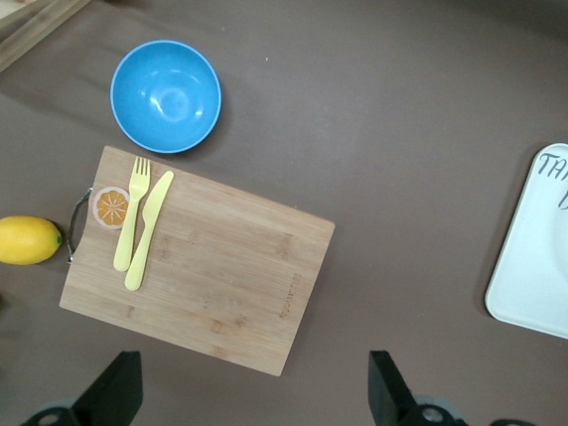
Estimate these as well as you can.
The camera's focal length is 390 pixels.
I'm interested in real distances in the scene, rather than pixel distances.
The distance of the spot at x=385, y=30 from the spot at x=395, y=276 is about 34 centimeters.
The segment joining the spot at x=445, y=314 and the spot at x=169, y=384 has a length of 42 centimeters.
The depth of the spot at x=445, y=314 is 57 centimeters.
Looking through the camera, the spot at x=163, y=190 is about 52 centimeters away.
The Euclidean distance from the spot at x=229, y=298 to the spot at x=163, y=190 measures 18 centimeters.
